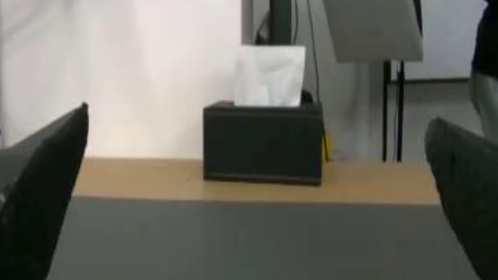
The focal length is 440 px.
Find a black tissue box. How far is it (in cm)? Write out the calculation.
Location: (254, 143)
Edges: (204, 142), (323, 144)
Apparent size = sqrt((323 - 204)**2 + (144 - 142)**2) = 119 px
Physical size ~ 19.7 cm
Depth = focal length * physical size / apparent size = 440 * 19.7 / 119 = 72.8 cm
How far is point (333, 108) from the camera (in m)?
3.197
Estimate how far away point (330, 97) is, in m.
3.193
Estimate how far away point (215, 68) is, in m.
0.910
